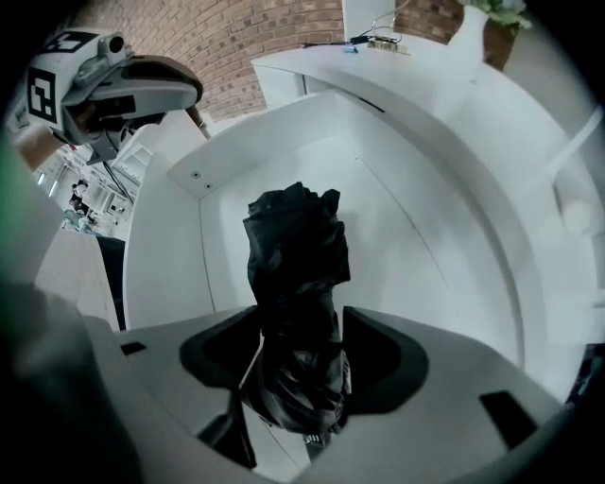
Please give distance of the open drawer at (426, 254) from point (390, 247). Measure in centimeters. Around 4.7 centimeters, point to point.
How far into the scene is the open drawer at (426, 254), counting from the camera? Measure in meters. Estimated at 0.138 meters.
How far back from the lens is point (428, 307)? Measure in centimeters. Approximately 12.1 centimeters.
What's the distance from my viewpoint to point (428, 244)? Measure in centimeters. The camera is 13.4 centimeters from point (428, 244).
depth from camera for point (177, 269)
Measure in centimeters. 14.0 centimeters.
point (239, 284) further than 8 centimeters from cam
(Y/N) Y
